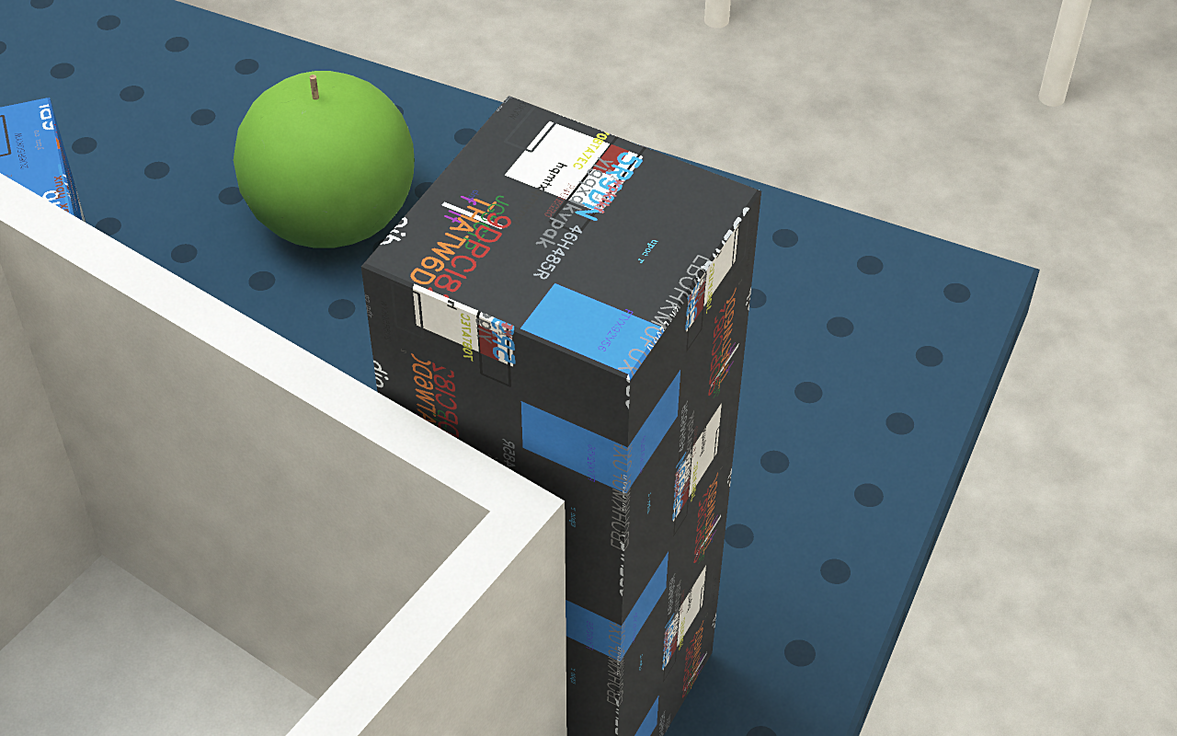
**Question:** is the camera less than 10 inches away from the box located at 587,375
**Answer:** No

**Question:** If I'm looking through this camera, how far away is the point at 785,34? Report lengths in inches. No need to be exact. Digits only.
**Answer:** 81

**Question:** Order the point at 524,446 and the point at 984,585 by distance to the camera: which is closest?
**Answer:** point at 524,446

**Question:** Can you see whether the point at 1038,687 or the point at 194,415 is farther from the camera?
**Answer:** point at 1038,687

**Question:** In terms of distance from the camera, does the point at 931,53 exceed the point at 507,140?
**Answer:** Yes

